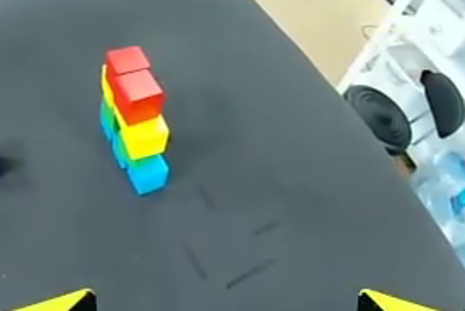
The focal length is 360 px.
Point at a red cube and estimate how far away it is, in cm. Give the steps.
Position in the image: (136, 92)
Edges: (132, 73), (145, 119)
Span in pixels = sqrt((145 - 132)^2 + (119 - 73)^2) = 48 px
Actual span ≈ 3.8 cm
Distance from the camera = focal length * actual span / span in pixels = 360 * 3.8 / 48 = 28.5 cm
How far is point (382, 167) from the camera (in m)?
0.492
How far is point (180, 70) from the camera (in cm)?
46.3
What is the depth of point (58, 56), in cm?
40.7
